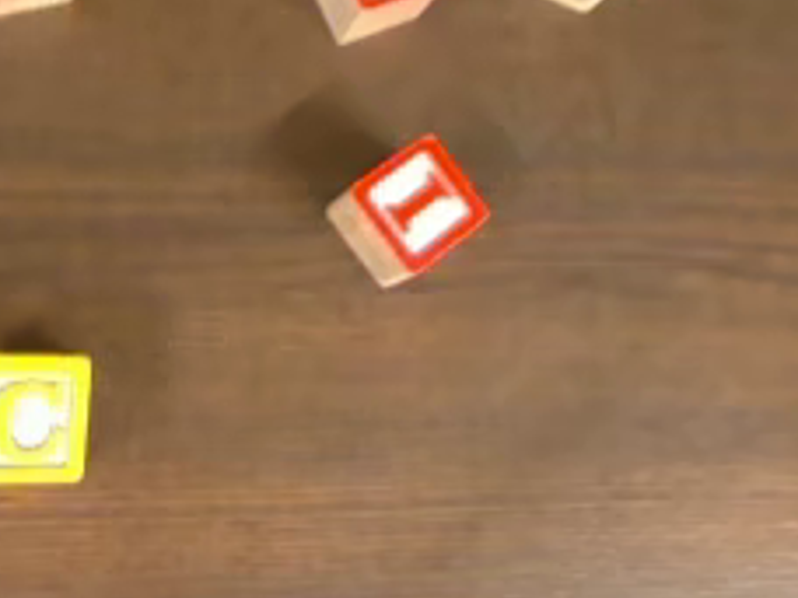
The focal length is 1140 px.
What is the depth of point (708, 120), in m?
0.400
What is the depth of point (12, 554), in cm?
29.0
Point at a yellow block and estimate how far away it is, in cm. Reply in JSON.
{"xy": [26, 389], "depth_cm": 27.3}
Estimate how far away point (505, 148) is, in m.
0.369
